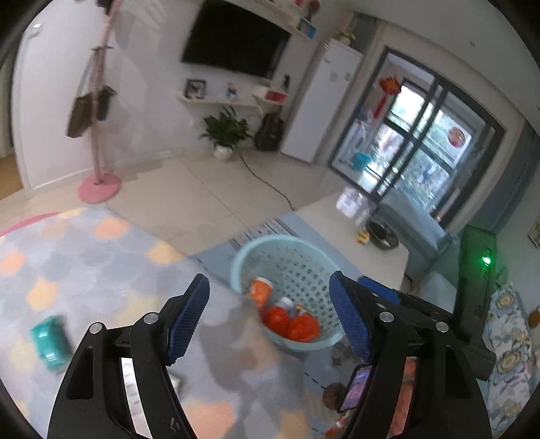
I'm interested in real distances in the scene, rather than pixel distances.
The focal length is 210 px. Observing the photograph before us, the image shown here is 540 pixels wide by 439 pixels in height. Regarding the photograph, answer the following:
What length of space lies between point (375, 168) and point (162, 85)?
3.696m

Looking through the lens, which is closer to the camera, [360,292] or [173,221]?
[360,292]

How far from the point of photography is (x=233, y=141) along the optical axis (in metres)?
1.784

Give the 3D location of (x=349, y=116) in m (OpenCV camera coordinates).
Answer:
(1.110, -1.489, 2.459)

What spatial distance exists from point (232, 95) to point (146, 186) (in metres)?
1.153

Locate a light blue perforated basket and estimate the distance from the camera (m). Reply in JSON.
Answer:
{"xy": [305, 269], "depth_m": 0.517}

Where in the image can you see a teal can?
[50,341]

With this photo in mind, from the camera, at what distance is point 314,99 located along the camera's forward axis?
6.897 ft

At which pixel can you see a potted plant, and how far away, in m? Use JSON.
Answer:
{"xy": [226, 135], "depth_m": 1.708}

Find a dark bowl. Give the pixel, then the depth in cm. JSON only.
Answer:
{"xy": [383, 233], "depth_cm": 109.6}

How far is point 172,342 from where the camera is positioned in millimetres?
62

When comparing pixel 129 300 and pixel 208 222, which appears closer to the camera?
pixel 129 300

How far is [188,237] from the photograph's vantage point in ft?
3.865

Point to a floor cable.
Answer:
(267,183)

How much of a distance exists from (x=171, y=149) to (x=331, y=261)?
1754 mm

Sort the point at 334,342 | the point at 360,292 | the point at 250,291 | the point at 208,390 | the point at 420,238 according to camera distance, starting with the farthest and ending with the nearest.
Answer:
1. the point at 420,238
2. the point at 250,291
3. the point at 334,342
4. the point at 208,390
5. the point at 360,292

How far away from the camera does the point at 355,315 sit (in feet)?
0.247

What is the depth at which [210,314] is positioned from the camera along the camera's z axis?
0.648 ft

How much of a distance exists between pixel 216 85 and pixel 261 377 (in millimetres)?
1986

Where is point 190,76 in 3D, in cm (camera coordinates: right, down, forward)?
(-63.9, -119.0, 127.2)

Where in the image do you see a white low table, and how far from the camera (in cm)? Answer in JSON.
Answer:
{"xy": [337, 229], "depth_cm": 104.3}

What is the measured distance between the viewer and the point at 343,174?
2.948 meters

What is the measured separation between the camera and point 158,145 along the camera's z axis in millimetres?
1526
